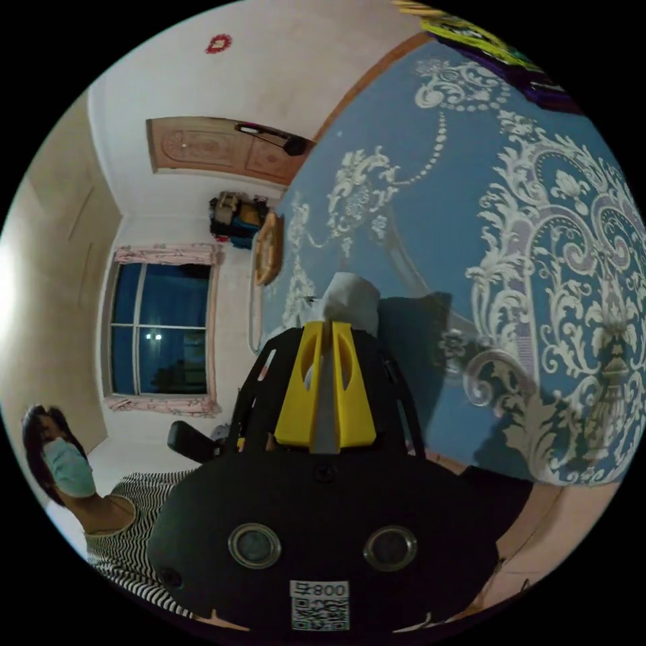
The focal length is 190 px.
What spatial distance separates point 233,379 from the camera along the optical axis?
383.6 centimetres

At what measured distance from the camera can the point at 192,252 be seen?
338.1 centimetres

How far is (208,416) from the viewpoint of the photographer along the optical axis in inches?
134.74

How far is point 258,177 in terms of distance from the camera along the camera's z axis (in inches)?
109.70

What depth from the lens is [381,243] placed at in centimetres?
42.9

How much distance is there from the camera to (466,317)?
10.26 inches

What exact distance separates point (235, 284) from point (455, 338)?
14.204 feet

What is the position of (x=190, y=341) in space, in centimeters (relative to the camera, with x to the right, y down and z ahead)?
(-300.6, 24.2, 354.6)

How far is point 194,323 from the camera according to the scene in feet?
11.784

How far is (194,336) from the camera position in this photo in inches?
141.27

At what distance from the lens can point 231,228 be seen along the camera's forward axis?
129.99 inches

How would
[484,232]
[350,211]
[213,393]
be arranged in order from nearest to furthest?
[484,232], [350,211], [213,393]

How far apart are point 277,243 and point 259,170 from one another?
114.58 inches

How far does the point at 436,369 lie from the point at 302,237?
841mm

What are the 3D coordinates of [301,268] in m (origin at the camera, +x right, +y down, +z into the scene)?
(-0.121, -0.293, 0.875)

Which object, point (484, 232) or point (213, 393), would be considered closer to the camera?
point (484, 232)

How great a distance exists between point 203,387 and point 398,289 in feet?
15.076

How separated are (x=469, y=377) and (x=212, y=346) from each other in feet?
14.300

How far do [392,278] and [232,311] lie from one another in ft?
13.431

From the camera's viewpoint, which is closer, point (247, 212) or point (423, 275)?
point (423, 275)

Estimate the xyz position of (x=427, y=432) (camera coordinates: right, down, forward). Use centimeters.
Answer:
(19.3, 19.6, 30.5)

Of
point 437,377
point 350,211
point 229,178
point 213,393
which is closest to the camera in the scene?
point 437,377

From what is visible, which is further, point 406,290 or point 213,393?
point 213,393
